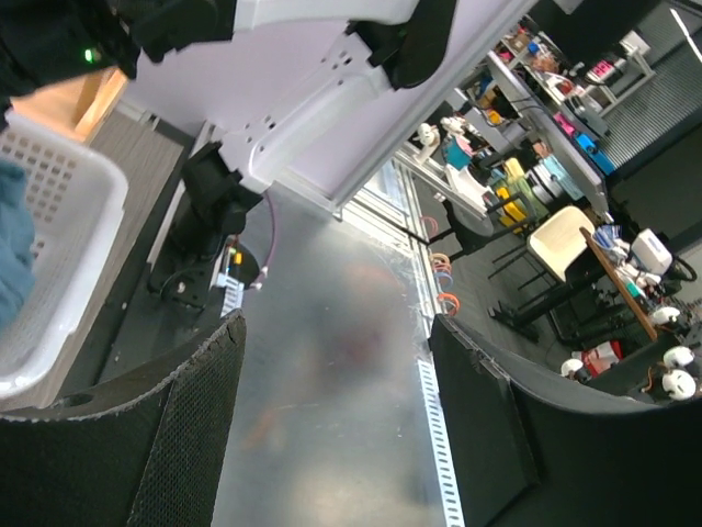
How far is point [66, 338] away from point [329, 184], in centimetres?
64.7 cm
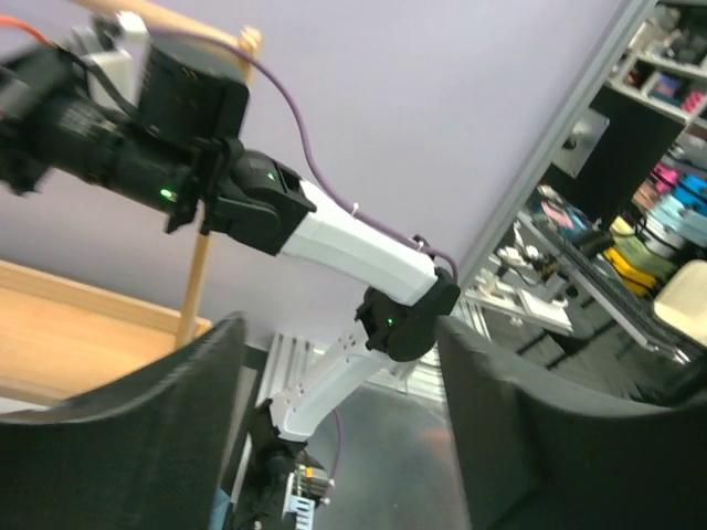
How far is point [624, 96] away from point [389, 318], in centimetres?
58.3 cm
